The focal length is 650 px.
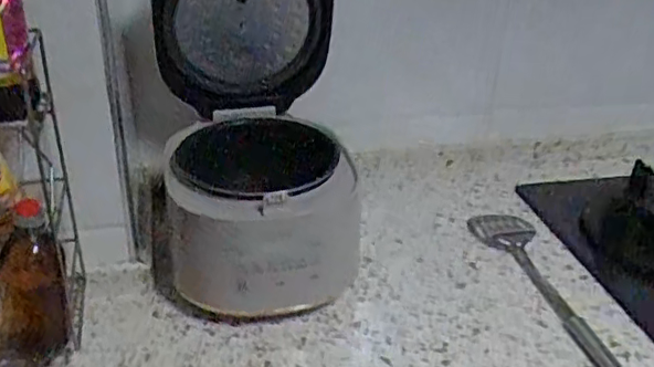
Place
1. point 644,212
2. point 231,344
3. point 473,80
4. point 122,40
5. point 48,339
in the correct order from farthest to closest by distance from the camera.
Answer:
point 473,80
point 644,212
point 122,40
point 231,344
point 48,339

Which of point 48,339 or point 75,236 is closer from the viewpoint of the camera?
point 48,339

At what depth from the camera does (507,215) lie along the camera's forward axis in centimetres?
101.1

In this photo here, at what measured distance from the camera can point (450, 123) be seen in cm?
134.5

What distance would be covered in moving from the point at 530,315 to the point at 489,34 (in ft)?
1.39

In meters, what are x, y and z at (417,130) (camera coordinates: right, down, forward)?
(0.188, -0.111, 1.390)

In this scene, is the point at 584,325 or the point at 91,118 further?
the point at 584,325

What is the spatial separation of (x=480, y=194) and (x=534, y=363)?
1.190 ft

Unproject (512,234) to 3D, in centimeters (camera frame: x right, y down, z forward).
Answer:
(26.0, 7.2, 95.5)

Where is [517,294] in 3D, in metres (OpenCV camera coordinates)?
(0.239, 0.139, 0.854)

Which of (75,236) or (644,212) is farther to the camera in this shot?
(644,212)

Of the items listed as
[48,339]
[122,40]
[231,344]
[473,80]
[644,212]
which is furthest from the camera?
[473,80]

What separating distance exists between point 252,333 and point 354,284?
0.16 m

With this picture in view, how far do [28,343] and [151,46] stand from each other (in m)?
0.40

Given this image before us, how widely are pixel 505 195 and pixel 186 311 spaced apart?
0.55 m

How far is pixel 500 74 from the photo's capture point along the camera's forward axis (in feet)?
3.92

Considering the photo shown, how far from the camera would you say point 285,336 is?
2.523 ft

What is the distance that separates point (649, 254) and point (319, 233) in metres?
0.50

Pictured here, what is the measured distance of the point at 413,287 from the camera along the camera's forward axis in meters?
0.88

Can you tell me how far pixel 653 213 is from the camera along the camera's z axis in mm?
1038

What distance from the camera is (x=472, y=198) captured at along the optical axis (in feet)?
3.48

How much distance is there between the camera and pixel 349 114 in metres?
1.27

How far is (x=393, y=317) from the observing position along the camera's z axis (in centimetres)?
81.0
